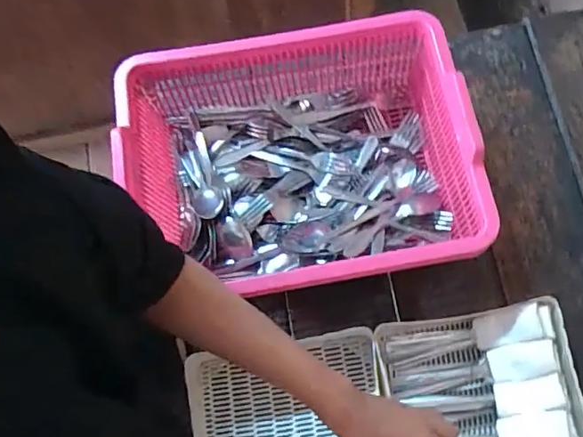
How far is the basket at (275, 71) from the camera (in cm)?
62.3
